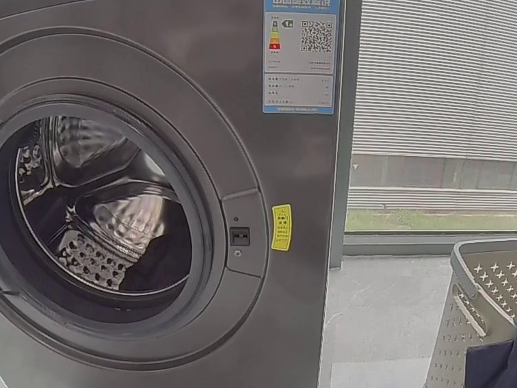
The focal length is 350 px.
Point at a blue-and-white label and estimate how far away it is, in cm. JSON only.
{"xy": [299, 50], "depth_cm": 29.8}
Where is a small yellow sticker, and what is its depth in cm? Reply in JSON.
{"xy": [283, 228], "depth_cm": 37.9}
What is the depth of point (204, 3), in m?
0.27
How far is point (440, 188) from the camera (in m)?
1.24
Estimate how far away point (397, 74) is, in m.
1.04
